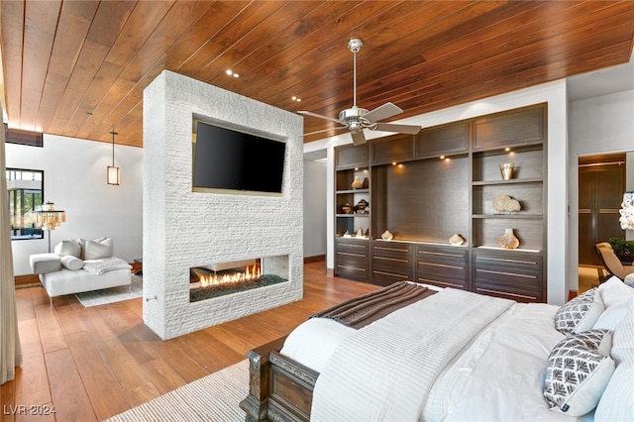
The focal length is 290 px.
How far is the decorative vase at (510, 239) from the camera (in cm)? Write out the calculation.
Endpoints: (509, 228), (509, 249)
True size ≈ 32.4 cm
Size in pixels = 249 - 228 = 21 px
Distance from the camera = focal length · true size / size in pixels = 290 · 32.4 / 21 = 447.4 cm
